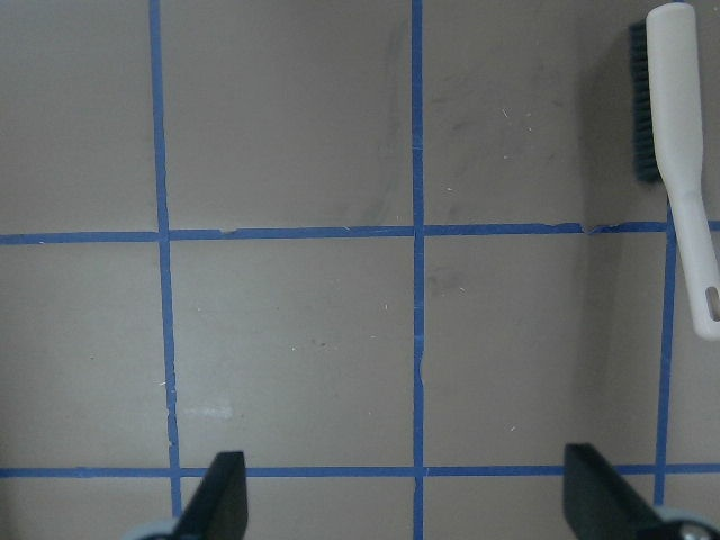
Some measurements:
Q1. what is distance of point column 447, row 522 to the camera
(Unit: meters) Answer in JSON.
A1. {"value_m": 0.521}

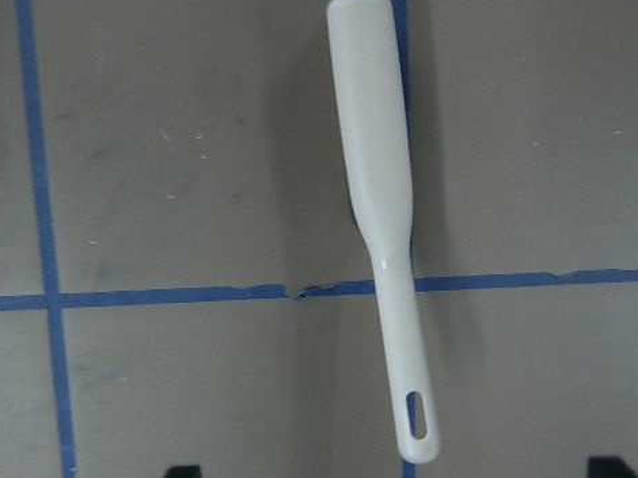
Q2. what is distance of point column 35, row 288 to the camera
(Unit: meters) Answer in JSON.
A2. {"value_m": 0.418}

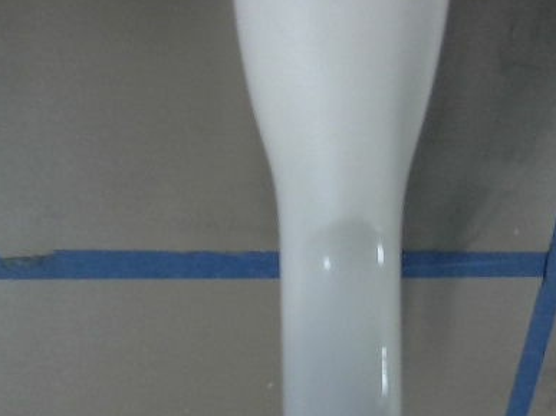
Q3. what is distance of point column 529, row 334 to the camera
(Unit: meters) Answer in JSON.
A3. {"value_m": 0.247}

